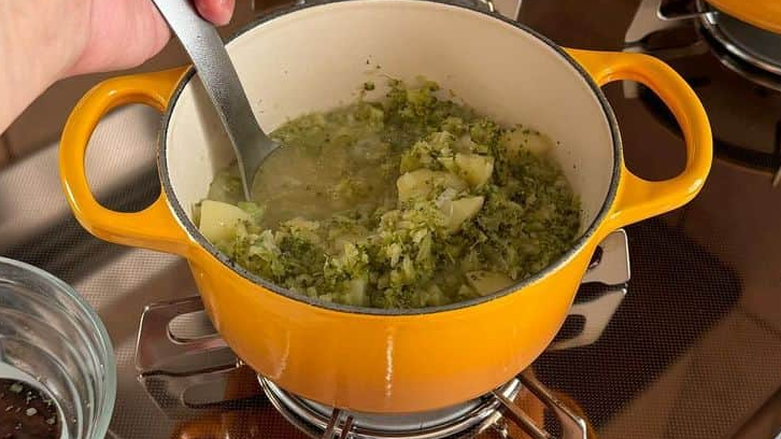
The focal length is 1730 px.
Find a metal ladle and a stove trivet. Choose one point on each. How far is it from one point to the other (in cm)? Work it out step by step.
Metal ladle: at (216, 78), depth ≈ 70.9 cm
Stove trivet: at (405, 436), depth ≈ 71.7 cm
Difference in the image plane ≈ 16.7 cm
Depth difference = 71.7 − 70.9 = 0.8 cm
Total distance = √(difference in the image plane² + depth difference²) = √(16.7² + 0.8²) = 16.7 cm
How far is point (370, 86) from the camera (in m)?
0.779
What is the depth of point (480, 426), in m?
0.726
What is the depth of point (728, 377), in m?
0.746
